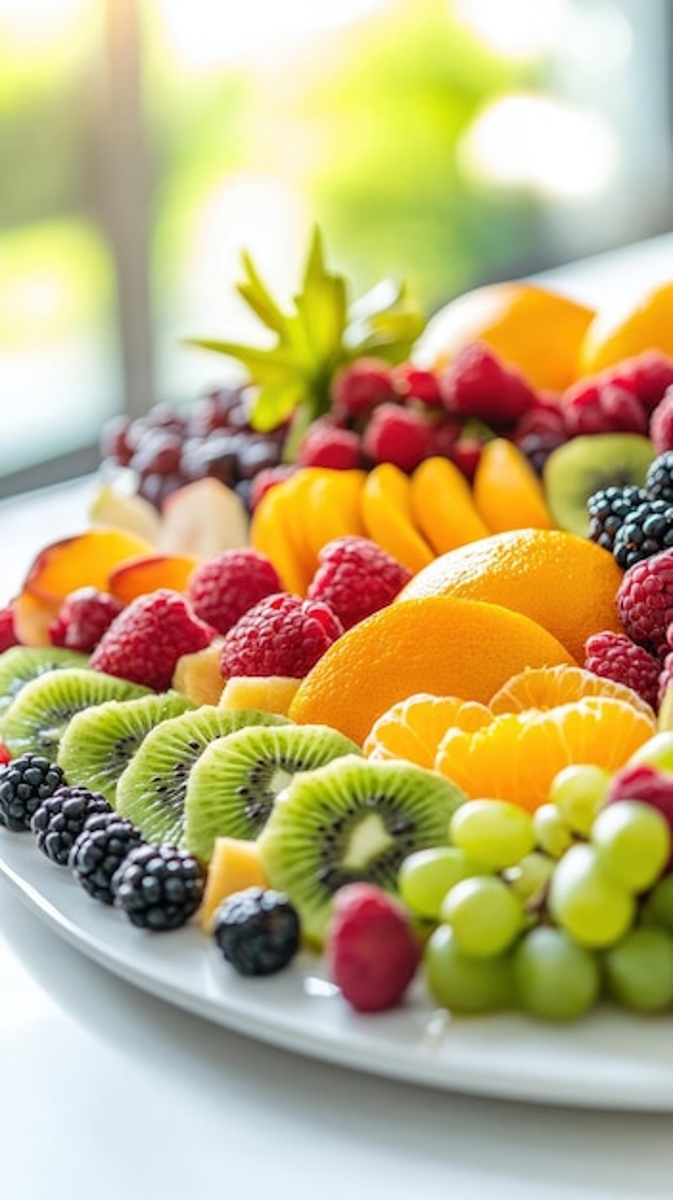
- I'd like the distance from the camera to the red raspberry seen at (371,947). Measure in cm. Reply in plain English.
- Around 59.2 centimetres.
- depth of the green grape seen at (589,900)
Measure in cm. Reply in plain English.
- Approximately 58.4 centimetres.
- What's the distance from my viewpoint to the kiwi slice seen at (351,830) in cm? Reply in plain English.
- Roughly 63.7 centimetres from the viewpoint.
